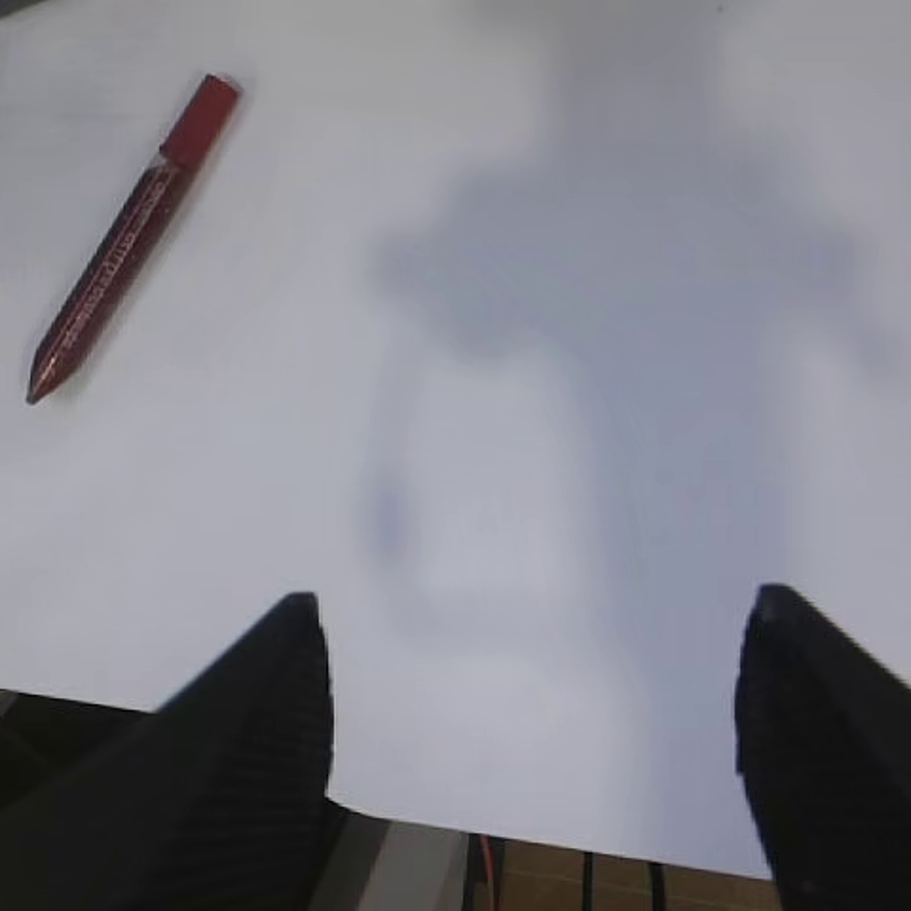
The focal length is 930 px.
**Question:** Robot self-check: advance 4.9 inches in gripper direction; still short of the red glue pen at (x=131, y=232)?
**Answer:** yes

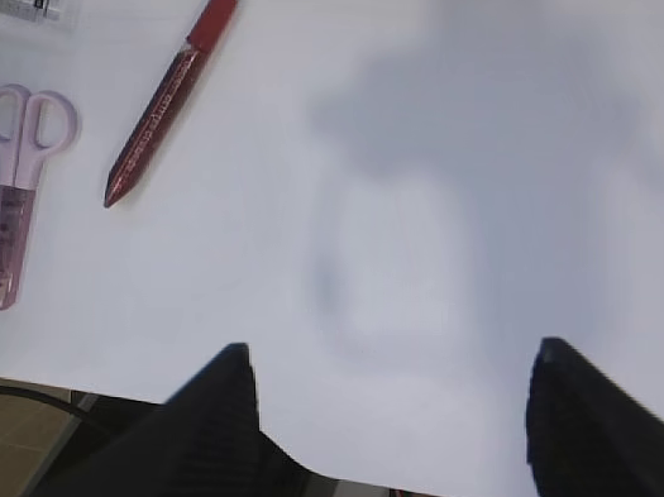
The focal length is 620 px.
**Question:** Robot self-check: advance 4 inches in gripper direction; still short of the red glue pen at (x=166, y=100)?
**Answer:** yes

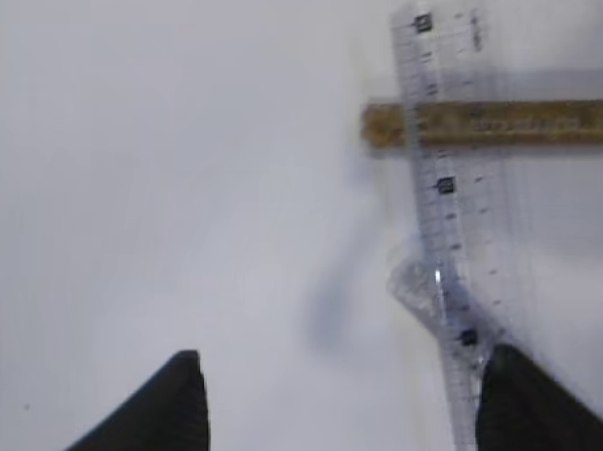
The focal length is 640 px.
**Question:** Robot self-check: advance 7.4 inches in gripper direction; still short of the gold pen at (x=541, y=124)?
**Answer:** no

